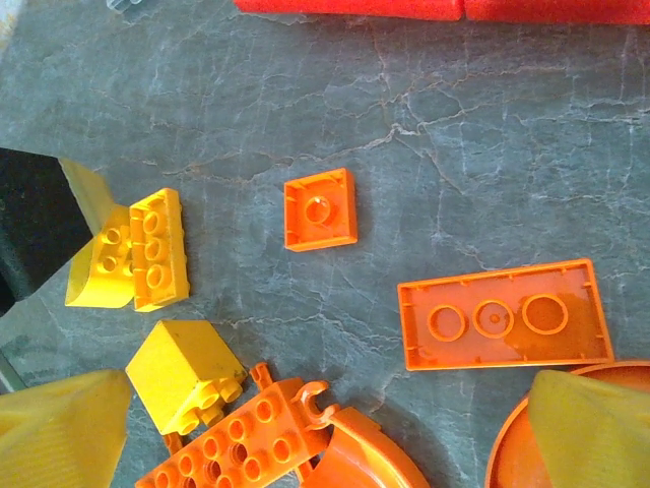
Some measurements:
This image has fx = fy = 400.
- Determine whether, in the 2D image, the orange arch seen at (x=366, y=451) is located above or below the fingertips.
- In the 2D image, the orange arch seen at (x=366, y=451) is below the fingertips.
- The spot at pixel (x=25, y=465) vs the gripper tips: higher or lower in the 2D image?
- In the 2D image, the spot at pixel (x=25, y=465) appears lower than the gripper tips.
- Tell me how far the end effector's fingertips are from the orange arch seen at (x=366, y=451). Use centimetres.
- It measures 7.0 centimeters.
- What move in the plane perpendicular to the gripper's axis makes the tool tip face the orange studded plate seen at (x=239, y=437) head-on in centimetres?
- Roughly 3.7 centimeters left and 7.0 centimeters down.
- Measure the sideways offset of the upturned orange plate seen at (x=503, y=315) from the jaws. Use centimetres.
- For the upturned orange plate seen at (x=503, y=315): 5.9 centimeters right.
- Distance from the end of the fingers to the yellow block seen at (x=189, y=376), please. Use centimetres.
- About 9.7 centimeters from the yellow block seen at (x=189, y=376).
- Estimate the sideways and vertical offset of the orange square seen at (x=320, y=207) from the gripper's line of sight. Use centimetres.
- Adjust 0.4 centimeters left and 0.8 centimeters up.
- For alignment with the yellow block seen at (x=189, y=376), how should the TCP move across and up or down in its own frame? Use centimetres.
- Aligning the claw with the yellow block seen at (x=189, y=376) in the gripper's frame takes 5.9 centimeters left and 5.2 centimeters down.
